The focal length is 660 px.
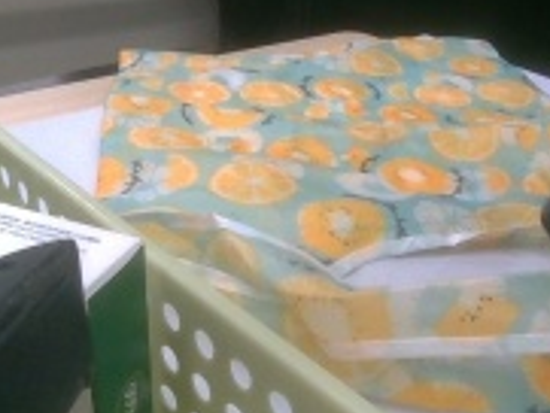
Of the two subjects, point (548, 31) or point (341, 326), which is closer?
point (341, 326)

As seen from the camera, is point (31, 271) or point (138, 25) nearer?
point (31, 271)

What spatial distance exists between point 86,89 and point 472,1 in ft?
2.526

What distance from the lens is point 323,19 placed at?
1464 millimetres

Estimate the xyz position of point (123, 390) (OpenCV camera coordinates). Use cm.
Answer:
(-4.2, 5.1, 18.3)

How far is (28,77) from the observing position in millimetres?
1641

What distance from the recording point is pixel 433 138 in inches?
17.85

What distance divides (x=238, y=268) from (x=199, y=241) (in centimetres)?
2.6

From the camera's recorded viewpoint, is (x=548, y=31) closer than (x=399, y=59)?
No

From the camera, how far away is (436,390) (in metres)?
0.254

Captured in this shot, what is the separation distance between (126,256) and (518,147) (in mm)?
346

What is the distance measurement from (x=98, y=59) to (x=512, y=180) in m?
1.500

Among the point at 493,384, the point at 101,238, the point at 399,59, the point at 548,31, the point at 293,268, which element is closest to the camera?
the point at 101,238

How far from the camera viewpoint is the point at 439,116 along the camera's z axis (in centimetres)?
48.9

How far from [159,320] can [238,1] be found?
1.637 m

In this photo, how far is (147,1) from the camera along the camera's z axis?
1.756m

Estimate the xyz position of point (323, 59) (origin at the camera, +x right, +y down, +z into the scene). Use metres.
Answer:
(0.043, -0.128, 0.578)

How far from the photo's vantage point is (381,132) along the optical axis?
462 millimetres

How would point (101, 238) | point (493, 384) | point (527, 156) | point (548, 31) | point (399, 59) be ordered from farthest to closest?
point (548, 31) → point (399, 59) → point (527, 156) → point (493, 384) → point (101, 238)

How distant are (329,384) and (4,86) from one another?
162.6cm

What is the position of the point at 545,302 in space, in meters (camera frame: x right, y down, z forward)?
(0.110, 0.039, 0.261)

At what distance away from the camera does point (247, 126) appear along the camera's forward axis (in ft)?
1.507

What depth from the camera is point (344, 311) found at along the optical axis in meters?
0.266
